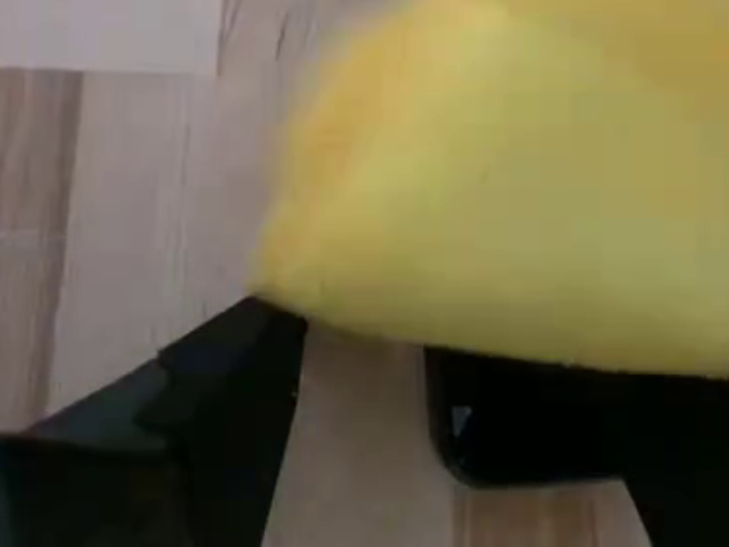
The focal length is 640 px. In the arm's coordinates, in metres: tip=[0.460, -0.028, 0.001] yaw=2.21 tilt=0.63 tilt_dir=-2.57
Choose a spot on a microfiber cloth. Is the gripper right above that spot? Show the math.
Microfiber cloth: at (637, 175)
Spot straight below the gripper: (446, 311)
Gap right in the picture ≈ 0.022 m
Gap up in the picture ≈ 0.015 m
Picture right, in the arm's axes = (cos(yaw), sin(yaw)) = (cos(2.21), sin(2.21)) = (-0.597, 0.803)
Picture up, in the arm's axes = (-sin(yaw), cos(yaw)) = (-0.803, -0.597)
Move = gap right · picture right + gap up · picture up = 0.022 · (-0.597, 0.803) + 0.015 · (-0.803, -0.597) = (-0.025, 0.009) m
Goal = tip + move = (0.460, -0.028) + (-0.025, 0.009) = (0.435, -0.019) m
Length of the move = √((-0.025)² + 0.009²) = 0.027 m
Lined up (within 0.02 m)? 0.027 ≥ 0.02, so no
